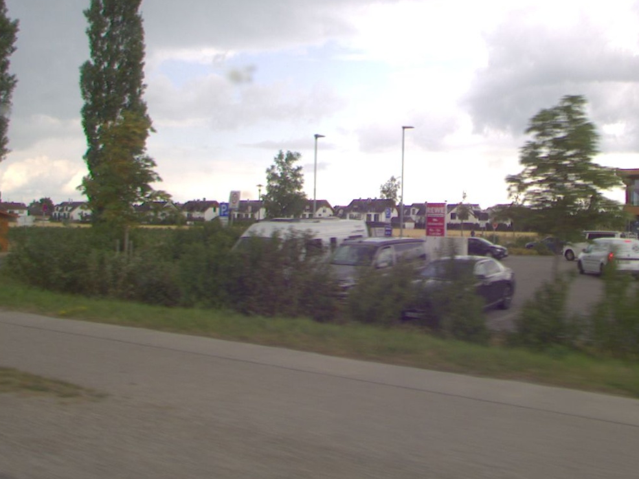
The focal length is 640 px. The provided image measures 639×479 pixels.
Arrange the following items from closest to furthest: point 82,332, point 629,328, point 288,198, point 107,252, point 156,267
1. point 629,328
2. point 82,332
3. point 156,267
4. point 107,252
5. point 288,198

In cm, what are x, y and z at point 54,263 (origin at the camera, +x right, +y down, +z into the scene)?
(-681, 56, 1752)

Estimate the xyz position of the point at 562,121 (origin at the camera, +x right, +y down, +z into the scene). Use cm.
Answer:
(476, -221, 1190)

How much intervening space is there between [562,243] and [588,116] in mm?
2478

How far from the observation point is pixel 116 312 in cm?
1169

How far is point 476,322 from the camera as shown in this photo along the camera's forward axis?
1122 centimetres

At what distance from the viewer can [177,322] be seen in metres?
10.6

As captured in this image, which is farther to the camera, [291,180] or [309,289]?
[291,180]

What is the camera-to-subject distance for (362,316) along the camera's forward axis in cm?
1272

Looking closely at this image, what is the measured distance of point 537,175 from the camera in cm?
1119

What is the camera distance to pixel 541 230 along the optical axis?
12.2 meters

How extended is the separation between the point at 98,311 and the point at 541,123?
8.70 m

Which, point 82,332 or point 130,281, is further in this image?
point 130,281

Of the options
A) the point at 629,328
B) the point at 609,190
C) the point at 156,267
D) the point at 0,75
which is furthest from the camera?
the point at 0,75

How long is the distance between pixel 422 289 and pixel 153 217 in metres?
9.94

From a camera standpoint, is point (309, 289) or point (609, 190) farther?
point (309, 289)

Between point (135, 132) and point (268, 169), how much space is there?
28245 mm

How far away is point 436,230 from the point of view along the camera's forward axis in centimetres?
3924

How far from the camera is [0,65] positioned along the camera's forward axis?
30.7 m

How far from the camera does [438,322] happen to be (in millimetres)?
13705

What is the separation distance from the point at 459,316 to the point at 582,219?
287 centimetres

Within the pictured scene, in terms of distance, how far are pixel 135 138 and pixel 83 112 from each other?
17.9 meters

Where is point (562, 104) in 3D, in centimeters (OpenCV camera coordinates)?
(468, -249, 1169)
